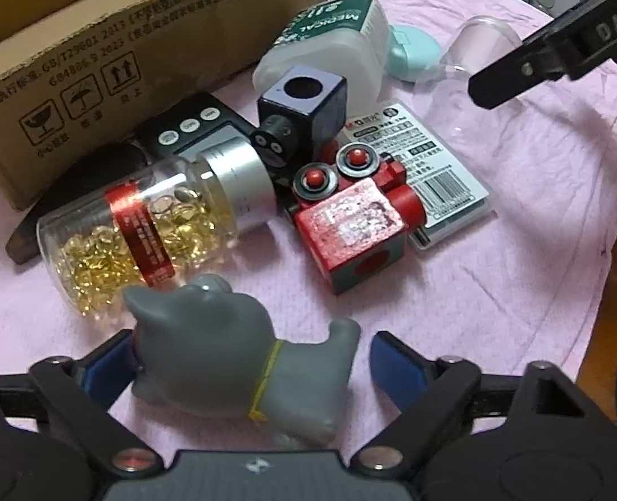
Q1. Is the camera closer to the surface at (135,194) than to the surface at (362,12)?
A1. Yes.

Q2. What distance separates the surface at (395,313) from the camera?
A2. 170 mm.

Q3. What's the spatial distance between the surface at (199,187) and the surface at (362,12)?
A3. 138 mm.

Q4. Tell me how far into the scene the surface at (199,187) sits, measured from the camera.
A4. 152 mm.

